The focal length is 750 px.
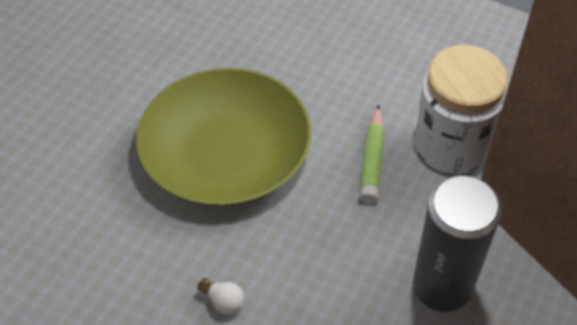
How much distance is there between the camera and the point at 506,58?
78.2 centimetres

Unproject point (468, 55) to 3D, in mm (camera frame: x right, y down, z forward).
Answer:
(155, -93, 646)

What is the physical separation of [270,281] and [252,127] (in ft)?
0.534

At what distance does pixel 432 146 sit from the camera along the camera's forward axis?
676 mm

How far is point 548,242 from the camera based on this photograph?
610 millimetres

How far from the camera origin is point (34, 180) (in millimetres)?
716

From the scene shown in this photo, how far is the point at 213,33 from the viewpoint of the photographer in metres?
0.815

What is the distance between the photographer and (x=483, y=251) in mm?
537

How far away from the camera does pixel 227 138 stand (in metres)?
0.730

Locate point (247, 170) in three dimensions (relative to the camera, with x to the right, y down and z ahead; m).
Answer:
(-0.036, 0.008, 0.707)

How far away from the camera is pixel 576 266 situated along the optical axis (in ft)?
1.943

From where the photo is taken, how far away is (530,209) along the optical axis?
0.608 m

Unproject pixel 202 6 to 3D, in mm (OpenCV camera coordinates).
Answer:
(-87, -164, 838)

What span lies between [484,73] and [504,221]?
0.133 metres
